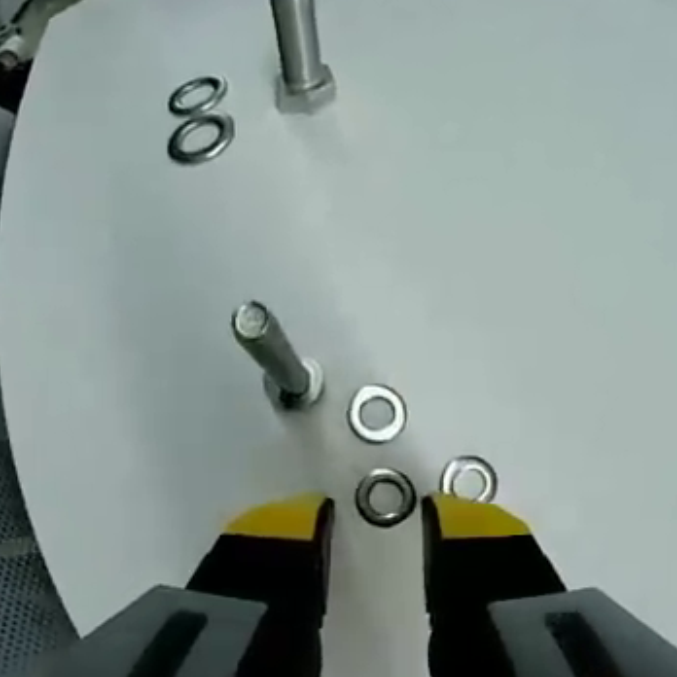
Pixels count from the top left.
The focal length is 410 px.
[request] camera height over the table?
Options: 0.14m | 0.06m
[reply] 0.14m
